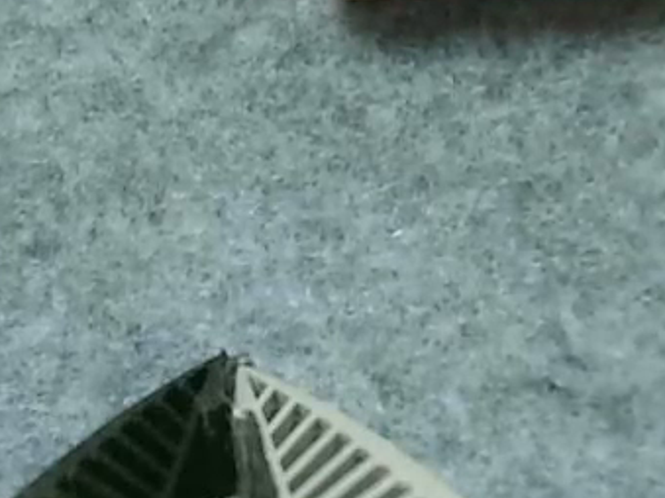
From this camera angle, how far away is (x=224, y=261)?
0.131 metres

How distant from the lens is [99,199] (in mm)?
132

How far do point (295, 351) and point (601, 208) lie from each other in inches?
1.93

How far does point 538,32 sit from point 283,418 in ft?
0.225

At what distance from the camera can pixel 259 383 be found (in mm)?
120

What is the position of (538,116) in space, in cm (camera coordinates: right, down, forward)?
(3.0, -1.9, 13.3)

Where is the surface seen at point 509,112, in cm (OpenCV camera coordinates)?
(2.6, -2.0, 13.3)

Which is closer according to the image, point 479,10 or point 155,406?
point 155,406

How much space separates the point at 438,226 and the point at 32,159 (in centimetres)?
6.2

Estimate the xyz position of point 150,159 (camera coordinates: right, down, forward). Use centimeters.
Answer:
(-2.8, -1.4, 13.3)

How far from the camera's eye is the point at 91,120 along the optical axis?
13.3 cm

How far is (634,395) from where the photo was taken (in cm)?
12.9

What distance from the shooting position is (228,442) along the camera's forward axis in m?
0.118

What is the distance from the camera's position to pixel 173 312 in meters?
0.131

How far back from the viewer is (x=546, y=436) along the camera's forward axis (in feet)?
0.421

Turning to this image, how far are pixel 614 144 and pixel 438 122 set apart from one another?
2.6cm

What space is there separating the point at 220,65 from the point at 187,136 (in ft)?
0.039

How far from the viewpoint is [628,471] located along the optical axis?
0.421 ft
